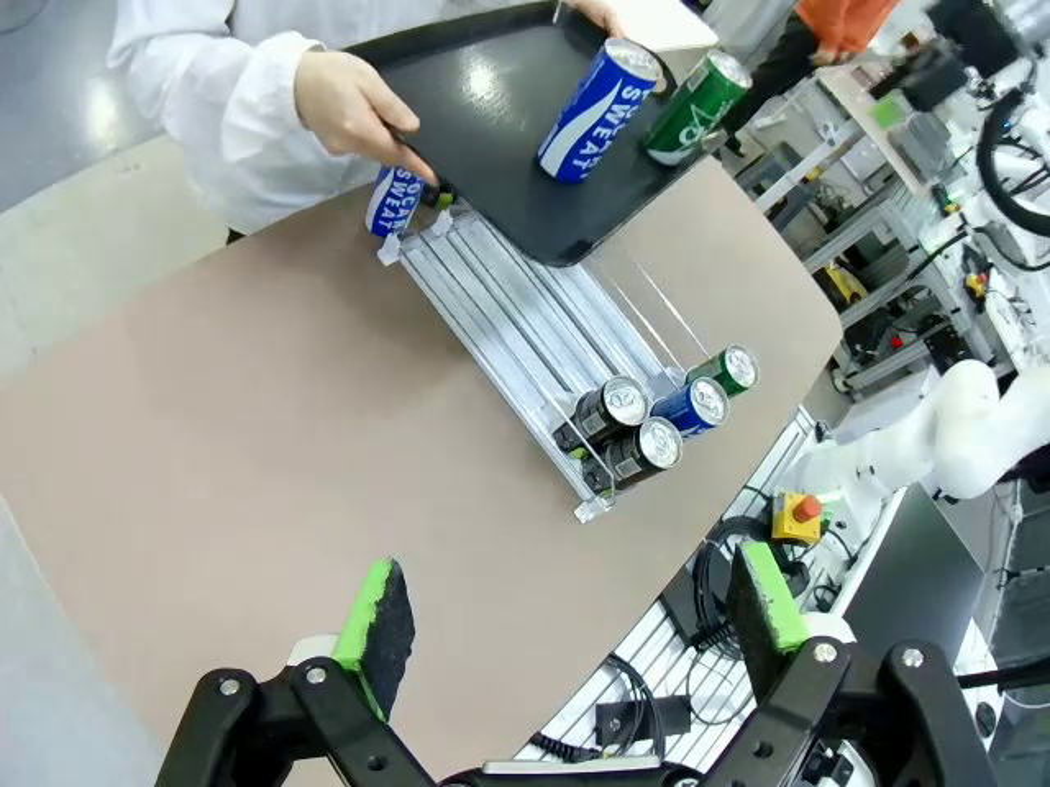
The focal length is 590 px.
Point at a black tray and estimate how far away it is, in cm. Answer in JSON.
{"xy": [486, 81], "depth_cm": 57.0}
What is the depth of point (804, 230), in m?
2.70
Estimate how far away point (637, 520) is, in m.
0.67
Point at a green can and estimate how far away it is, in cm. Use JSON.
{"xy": [734, 368], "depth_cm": 61.4}
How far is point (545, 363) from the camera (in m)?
0.68
